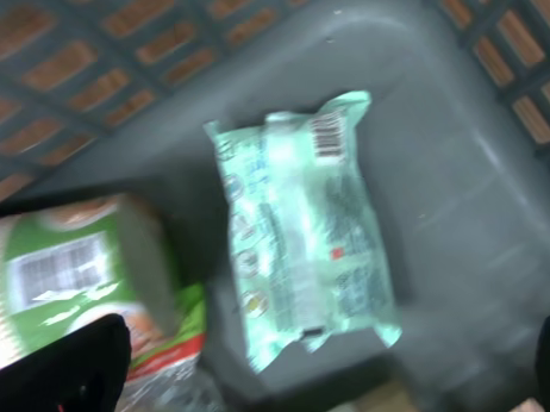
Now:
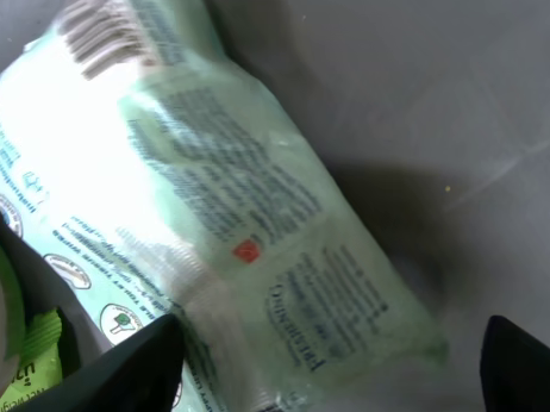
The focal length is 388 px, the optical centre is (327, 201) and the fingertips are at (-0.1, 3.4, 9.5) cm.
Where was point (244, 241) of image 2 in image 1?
[338, 248]
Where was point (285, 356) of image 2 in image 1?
[337, 306]
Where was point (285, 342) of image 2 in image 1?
[339, 300]
